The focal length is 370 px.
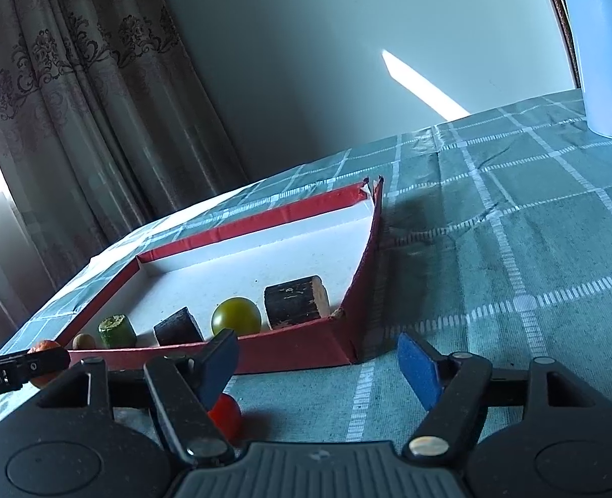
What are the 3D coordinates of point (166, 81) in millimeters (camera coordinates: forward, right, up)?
(1182, -499, 589)

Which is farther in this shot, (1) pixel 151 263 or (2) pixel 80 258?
(2) pixel 80 258

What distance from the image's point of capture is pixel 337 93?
3.593ft

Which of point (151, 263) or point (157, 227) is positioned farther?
point (157, 227)

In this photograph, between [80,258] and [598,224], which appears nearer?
[598,224]

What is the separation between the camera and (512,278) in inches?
7.58

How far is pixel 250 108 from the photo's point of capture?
127.0 cm

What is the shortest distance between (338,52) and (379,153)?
0.65m

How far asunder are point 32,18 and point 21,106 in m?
0.27

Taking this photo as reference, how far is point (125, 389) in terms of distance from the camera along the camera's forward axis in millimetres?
85

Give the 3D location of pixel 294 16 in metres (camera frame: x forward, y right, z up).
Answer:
(1.013, -0.041, 0.718)

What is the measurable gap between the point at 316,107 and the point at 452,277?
3.452 feet

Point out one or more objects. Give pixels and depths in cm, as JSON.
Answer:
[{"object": "little red tomato", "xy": [225, 416], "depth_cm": 17.3}]

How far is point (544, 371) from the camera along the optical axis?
0.07 meters

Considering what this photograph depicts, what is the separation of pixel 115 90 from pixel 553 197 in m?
1.17

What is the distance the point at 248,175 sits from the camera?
1.43 m

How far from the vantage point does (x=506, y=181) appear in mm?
297

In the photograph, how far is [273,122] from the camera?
49.73 inches
